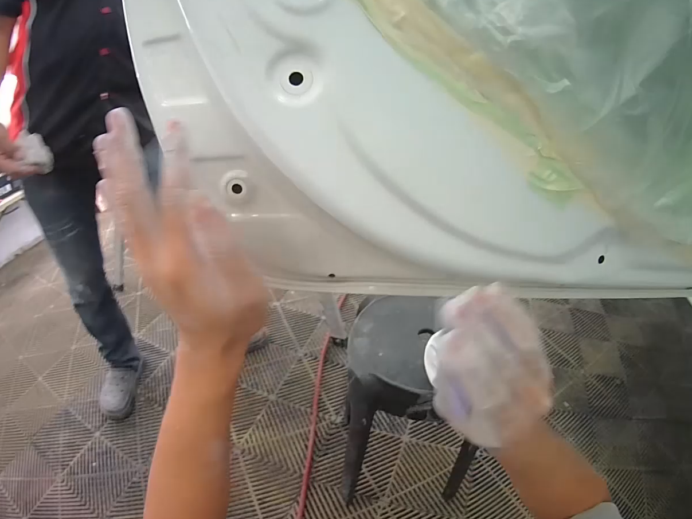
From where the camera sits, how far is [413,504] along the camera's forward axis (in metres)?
0.69

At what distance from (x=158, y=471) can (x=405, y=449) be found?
0.76 metres

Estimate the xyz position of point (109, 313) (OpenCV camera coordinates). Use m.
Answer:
(-0.606, 0.138, 0.747)

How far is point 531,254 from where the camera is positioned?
23.9cm

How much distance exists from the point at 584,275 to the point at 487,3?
0.23m

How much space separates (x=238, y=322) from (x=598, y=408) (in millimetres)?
1261

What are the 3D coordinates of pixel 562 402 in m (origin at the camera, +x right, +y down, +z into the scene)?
(0.719, 0.466, 0.929)

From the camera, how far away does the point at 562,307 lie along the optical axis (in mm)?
1408

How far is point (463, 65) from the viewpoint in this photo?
6.37 inches

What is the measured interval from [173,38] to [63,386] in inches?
48.62

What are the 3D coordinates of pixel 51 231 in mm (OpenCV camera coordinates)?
(-625, -61, 553)

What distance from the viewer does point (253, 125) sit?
0.19 meters

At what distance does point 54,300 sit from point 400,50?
190.7cm

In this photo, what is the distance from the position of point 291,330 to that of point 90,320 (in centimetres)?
69.8

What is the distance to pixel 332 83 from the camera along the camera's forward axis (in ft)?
0.57

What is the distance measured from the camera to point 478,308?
0.18m

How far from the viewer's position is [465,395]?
0.552ft

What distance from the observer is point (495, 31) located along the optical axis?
0.451 ft
